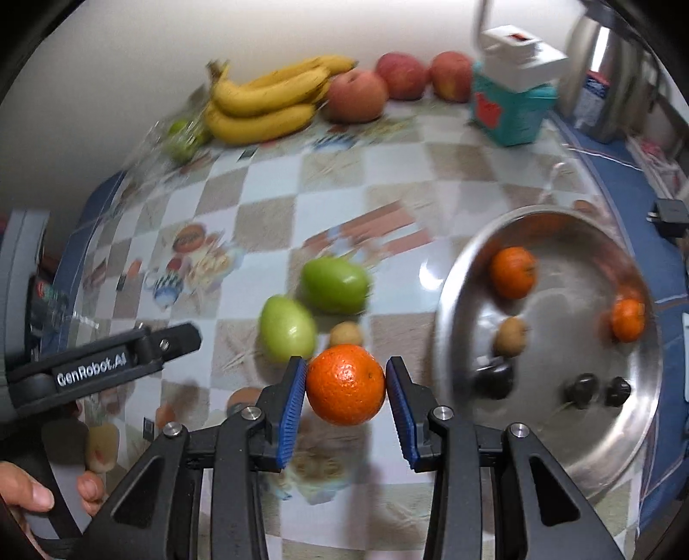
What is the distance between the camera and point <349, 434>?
About 16.4 cm
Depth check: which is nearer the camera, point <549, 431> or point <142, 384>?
Point <549, 431>
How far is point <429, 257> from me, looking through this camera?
About 19.7 cm
